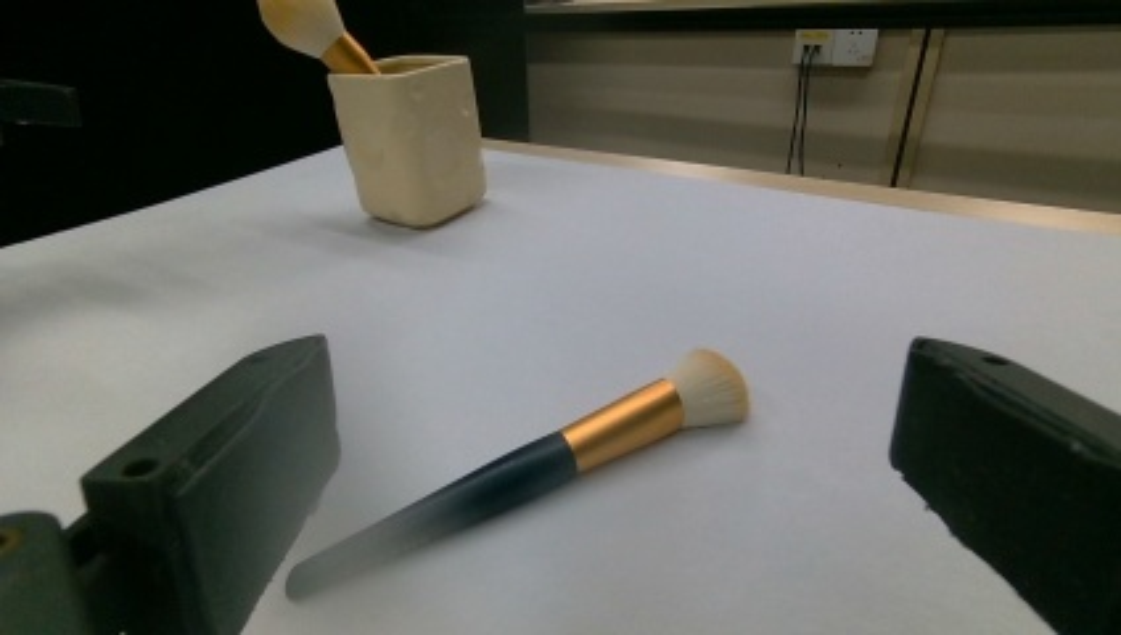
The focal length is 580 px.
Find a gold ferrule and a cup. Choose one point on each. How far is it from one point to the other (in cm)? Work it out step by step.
Gold ferrule: pixel (641, 419), depth ≈ 20.9 cm
Cup: pixel (405, 112), depth ≈ 37.6 cm
Offset across the image ≈ 21.5 cm
Depth offset = 37.6 - 20.9 = 16.7 cm
Straight-line distance = sqrt(offset across the image^2 + depth offset^2) = sqrt(21.5^2 + 16.7^2) = 27.2 cm
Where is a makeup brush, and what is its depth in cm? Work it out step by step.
Location: (694, 400)
Edges: (356, 531), (741, 376)
Apparent size = sqrt((741 - 356)^2 + (531 - 376)^2) = 415 px
Real size ≈ 14.6 cm
Depth = focal length * real size / apparent size = 580 * 14.6 / 415 = 20.4 cm
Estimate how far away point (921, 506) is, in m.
0.18
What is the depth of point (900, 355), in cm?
25.2
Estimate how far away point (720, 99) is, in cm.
147.9
